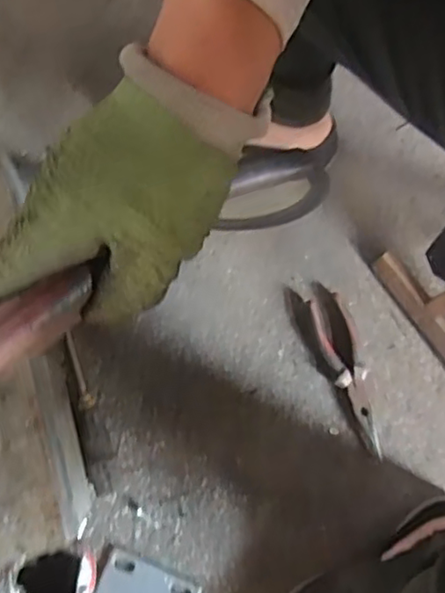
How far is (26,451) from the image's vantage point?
50.2 cm

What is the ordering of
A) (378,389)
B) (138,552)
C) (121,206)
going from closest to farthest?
(121,206) → (138,552) → (378,389)

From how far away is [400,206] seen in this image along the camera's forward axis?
0.84 metres

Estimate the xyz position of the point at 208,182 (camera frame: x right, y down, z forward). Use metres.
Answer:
(-0.006, -0.051, 0.282)

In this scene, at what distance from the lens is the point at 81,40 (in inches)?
34.67

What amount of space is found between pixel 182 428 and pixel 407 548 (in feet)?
0.86

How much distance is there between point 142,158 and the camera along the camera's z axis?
0.882 feet

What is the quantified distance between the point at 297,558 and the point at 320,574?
0.03 meters

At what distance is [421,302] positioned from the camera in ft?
2.64

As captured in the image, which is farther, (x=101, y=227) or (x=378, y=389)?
(x=378, y=389)

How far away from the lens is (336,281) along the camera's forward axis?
0.82 metres

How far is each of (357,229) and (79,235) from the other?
2.006 ft

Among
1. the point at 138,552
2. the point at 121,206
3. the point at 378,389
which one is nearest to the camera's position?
the point at 121,206

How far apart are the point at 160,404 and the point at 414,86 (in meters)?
0.47

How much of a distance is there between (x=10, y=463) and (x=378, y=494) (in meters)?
0.45

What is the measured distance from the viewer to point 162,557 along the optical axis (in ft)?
2.41

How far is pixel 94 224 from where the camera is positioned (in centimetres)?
27.2

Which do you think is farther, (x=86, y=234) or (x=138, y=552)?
(x=138, y=552)

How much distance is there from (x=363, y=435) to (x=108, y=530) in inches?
12.37

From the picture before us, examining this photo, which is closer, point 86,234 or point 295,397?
point 86,234

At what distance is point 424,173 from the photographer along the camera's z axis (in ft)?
2.82

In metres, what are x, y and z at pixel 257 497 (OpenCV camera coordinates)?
(0.037, 0.226, 0.760)

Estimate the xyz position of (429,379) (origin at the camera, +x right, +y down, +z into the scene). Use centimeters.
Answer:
(24.9, 9.7, 81.6)
